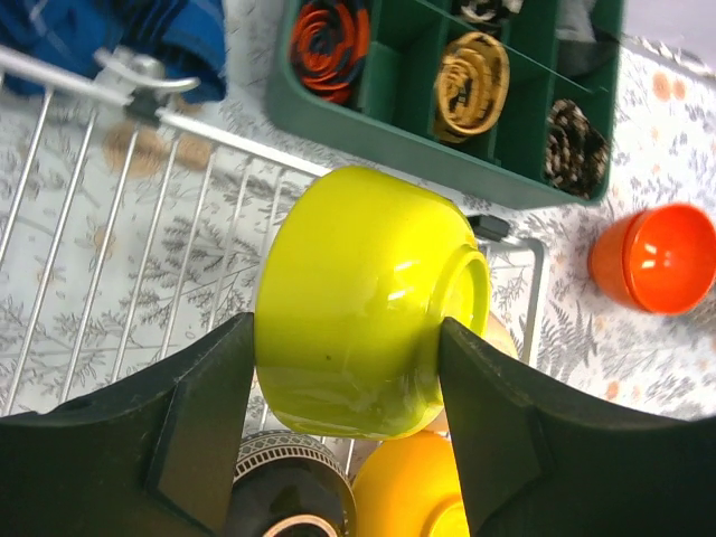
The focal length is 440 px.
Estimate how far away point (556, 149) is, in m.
0.415
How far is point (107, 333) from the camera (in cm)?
29.4
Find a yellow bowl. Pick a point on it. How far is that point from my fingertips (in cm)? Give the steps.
Where the fingertips would meet: pixel (345, 325), depth ≈ 14.9 cm
Yellow bowl: pixel (374, 260), depth ≈ 13.3 cm
Forward = object depth − fingertip depth = 13.3 − 14.9 = -1.6 cm
Right of the fingertips ≈ 0.9 cm
Down from the fingertips ≈ -2.2 cm
Distance = √(forward² + right² + down²) = √((-1.6)² + 0.9² + (-2.2)²) = 2.9 cm
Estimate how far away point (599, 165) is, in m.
0.385
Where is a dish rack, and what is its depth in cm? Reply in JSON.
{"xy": [145, 105], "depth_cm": 24.3}
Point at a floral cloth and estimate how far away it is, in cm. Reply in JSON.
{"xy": [652, 364], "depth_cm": 53.8}
